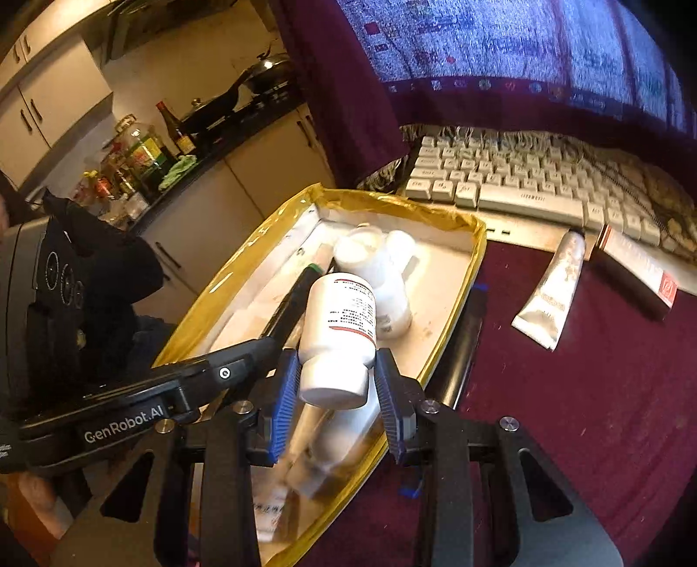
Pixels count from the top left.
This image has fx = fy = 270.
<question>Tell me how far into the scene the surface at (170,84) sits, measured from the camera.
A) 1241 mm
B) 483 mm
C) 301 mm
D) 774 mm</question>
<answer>D)</answer>
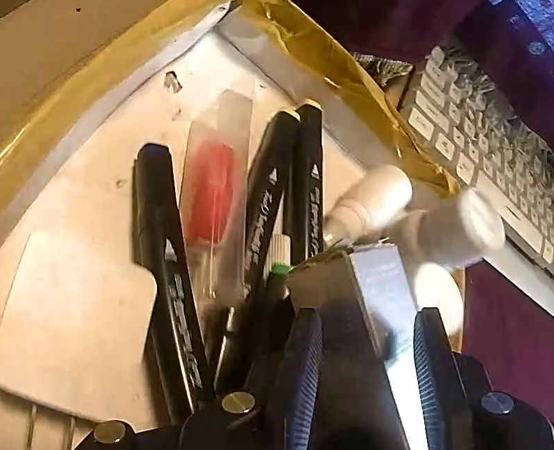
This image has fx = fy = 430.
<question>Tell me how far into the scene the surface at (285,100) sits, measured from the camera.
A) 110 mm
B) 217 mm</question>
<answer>B)</answer>
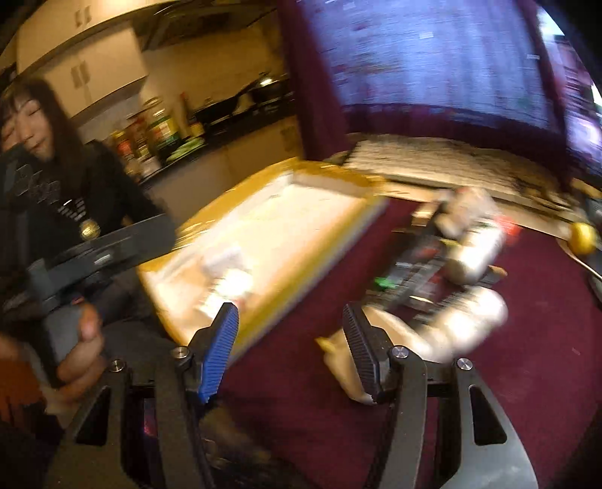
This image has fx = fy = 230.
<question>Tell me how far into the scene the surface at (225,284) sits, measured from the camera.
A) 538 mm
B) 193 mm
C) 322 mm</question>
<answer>B)</answer>
